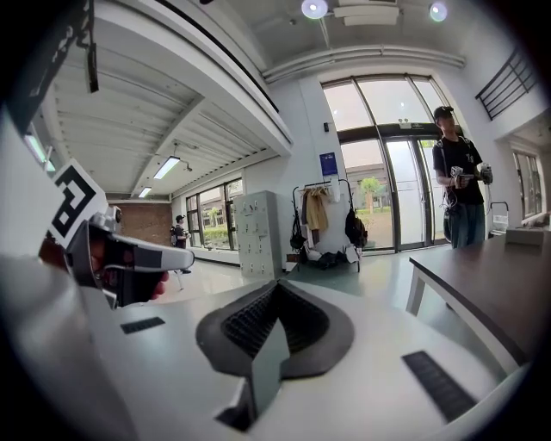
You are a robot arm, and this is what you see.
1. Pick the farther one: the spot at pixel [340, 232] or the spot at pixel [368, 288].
spot at pixel [340, 232]
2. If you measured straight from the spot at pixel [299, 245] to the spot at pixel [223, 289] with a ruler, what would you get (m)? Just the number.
1.70
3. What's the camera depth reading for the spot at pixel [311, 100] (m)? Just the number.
2.39
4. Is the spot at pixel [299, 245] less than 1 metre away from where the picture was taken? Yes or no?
No
